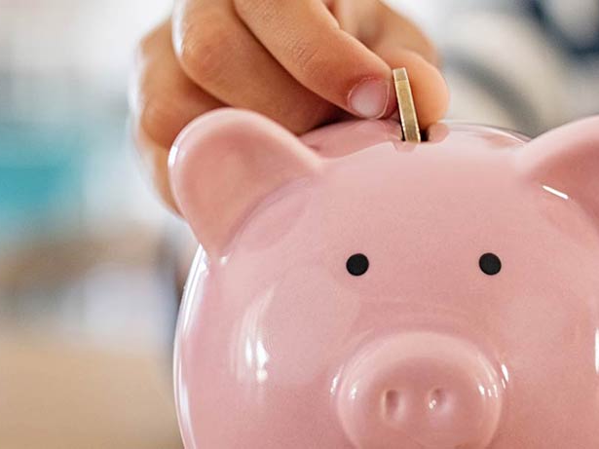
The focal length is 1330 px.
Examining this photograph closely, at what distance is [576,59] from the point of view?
1.22m

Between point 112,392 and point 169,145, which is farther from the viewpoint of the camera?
point 112,392

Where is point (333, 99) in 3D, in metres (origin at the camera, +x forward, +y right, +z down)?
(0.46, 0.01, -0.04)

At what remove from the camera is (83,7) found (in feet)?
11.3

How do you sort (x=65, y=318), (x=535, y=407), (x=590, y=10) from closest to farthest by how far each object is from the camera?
(x=535, y=407) < (x=590, y=10) < (x=65, y=318)

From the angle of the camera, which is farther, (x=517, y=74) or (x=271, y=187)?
(x=517, y=74)

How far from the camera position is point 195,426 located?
1.34ft

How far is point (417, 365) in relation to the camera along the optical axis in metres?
0.36

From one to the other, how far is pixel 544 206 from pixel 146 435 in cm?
47

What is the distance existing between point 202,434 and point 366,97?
13 centimetres

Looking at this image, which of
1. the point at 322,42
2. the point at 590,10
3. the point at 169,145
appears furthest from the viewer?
the point at 590,10

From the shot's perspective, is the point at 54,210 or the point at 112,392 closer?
the point at 112,392

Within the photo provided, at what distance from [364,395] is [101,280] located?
2117 mm

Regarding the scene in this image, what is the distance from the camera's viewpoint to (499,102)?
1119 millimetres

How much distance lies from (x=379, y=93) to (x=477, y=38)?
715mm

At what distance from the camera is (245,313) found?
0.39m

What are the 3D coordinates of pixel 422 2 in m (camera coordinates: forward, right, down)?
(2.91, 0.27, -0.49)

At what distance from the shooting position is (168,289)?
3.06 ft

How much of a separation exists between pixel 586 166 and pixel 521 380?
7cm

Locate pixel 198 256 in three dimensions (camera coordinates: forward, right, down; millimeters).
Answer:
(435, -33, 10)

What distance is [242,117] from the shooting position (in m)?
0.40

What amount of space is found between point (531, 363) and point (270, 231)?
0.29ft

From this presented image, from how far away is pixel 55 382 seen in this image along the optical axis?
3.36ft
